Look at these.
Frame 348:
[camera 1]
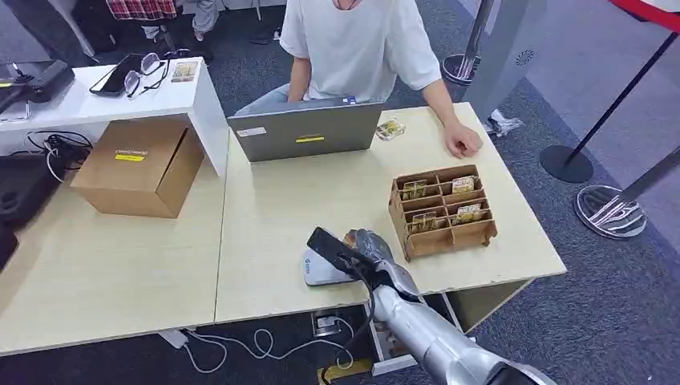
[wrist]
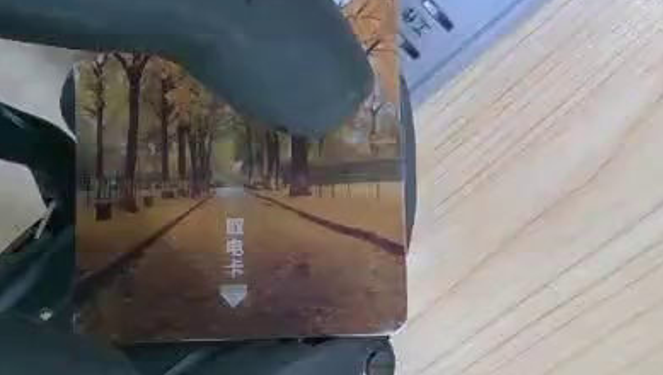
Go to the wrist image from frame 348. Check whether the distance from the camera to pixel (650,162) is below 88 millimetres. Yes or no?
no

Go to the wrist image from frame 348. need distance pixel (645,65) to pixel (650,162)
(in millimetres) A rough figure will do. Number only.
26

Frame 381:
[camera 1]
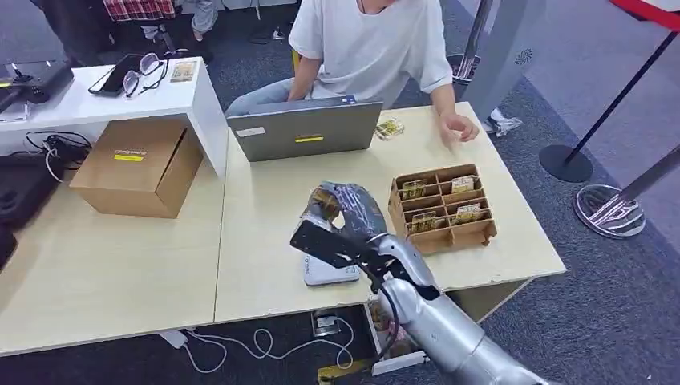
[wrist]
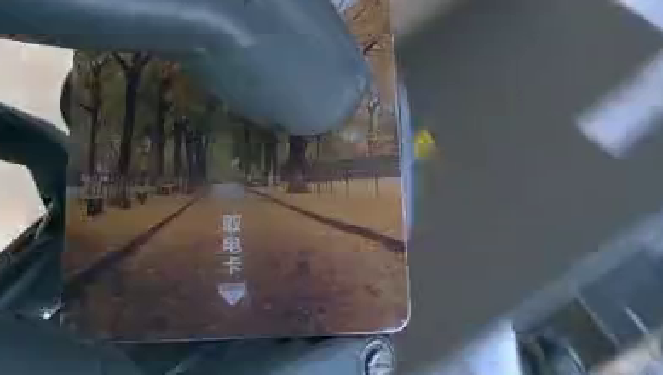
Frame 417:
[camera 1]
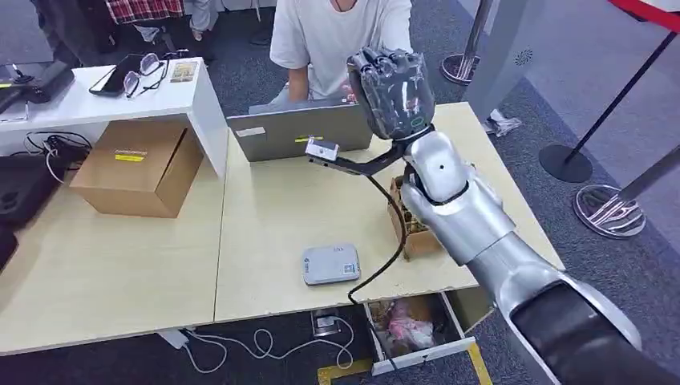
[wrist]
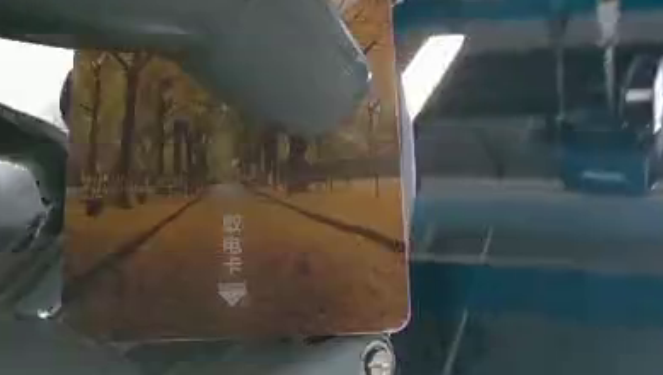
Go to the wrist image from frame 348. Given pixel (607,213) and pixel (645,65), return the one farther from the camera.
pixel (607,213)

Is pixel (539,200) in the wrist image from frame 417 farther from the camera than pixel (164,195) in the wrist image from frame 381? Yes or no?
yes

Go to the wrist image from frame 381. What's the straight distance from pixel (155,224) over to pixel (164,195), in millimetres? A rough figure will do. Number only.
5

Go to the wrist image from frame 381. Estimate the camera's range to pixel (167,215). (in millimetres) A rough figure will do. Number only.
121

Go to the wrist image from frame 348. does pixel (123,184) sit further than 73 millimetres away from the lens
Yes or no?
yes

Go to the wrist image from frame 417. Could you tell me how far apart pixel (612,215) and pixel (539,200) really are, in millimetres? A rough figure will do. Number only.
208

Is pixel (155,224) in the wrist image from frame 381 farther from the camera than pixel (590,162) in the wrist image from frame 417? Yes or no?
no

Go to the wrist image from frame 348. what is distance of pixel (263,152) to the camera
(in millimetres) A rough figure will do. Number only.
120

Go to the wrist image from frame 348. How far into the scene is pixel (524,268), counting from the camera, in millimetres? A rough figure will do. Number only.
192

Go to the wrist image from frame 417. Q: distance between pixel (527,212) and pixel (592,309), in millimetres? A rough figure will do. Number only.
383

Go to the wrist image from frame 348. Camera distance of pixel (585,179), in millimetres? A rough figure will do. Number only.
173

